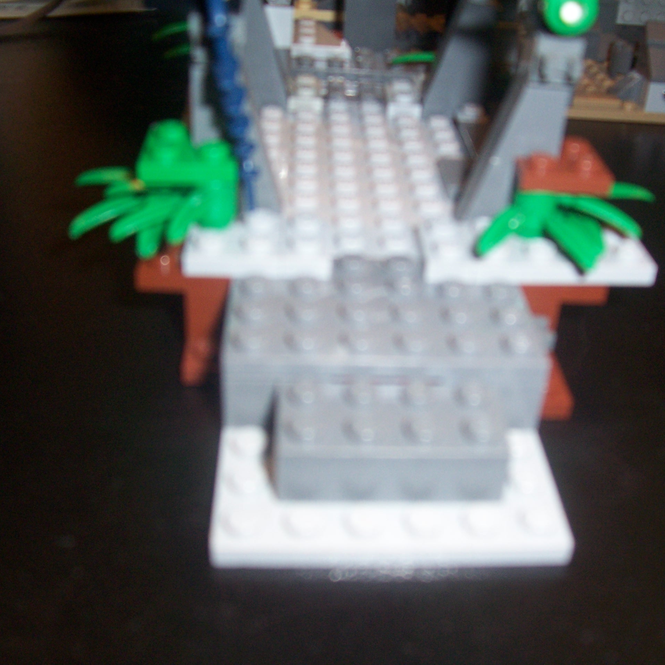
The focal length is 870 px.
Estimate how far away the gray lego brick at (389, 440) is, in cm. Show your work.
Edge pixels: (271, 440), (506, 440)
Real span ≈ 3.4 cm
Apparent span = 506 − 271 = 235 px
Depth = focal length × real span ÷ apparent span = 870 × 3.4 ÷ 235 = 12.6 cm
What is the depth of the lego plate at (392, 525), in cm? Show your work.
Edge pixels: (212, 500), (562, 503)
Real span ≈ 5.3 cm
Apparent span = √((562 − 212)² + (503 − 500)²) = 350 px
Depth = focal length × real span ÷ apparent span = 870 × 5.3 ÷ 350 = 13.2 cm
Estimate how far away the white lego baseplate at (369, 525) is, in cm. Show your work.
Edge pixels: (213, 499), (562, 502)
Real span ≈ 5.3 cm
Apparent span = √((562 − 213)² + (502 − 499)²) = 349 px
Depth = focal length × real span ÷ apparent span = 870 × 5.3 ÷ 349 = 13.2 cm
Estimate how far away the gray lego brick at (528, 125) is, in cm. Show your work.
Edge pixels: (569, 37), (489, 216)
Real span ≈ 3.5 cm
Apparent span = √((569 − 489)² + (216 − 37)²) = 196 px
Depth = focal length × real span ÷ apparent span = 870 × 3.5 ÷ 196 = 15.5 cm
